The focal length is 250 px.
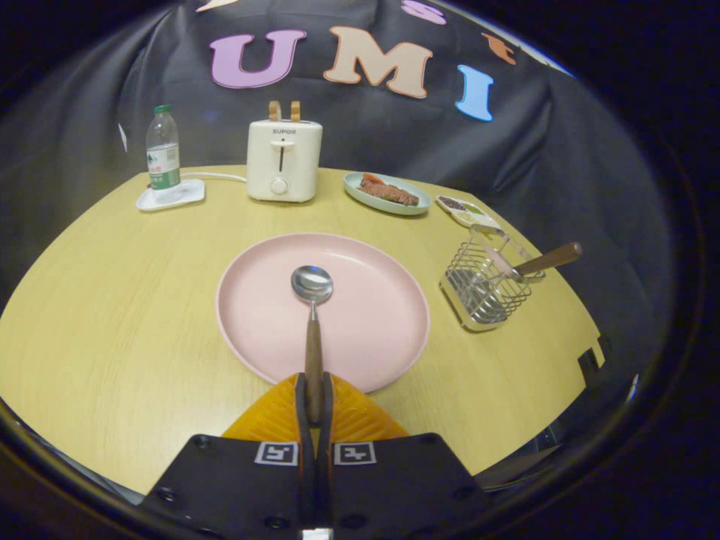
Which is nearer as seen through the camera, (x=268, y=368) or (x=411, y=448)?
(x=411, y=448)

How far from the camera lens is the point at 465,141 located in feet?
2.472

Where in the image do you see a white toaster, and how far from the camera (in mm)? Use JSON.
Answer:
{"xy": [284, 160], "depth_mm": 343}

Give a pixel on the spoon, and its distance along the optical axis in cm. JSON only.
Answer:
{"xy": [313, 322], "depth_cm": 19.8}

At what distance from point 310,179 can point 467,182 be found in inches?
30.08

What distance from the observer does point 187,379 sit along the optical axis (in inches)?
5.46

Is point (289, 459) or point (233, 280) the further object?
point (233, 280)

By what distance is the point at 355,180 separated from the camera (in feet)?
1.826

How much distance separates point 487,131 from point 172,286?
3.629 ft

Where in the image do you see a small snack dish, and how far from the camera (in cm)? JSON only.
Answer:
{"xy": [466, 211], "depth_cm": 60.9}

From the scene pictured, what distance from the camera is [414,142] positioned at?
73.9 centimetres

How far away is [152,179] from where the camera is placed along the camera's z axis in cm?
29.0

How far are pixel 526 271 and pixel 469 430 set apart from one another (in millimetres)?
175

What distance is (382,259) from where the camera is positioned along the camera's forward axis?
0.938 ft

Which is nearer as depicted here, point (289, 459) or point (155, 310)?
point (289, 459)

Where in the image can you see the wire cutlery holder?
[484, 289]

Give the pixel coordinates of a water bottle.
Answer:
(163, 156)

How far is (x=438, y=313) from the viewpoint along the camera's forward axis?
28.4 cm

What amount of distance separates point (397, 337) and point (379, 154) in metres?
0.746

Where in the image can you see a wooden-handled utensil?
(545, 259)

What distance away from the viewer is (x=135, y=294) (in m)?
0.179

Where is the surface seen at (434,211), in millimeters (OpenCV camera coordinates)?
(188, -163, 574)

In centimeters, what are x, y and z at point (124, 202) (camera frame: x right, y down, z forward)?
(-47.5, -17.5, 31.3)
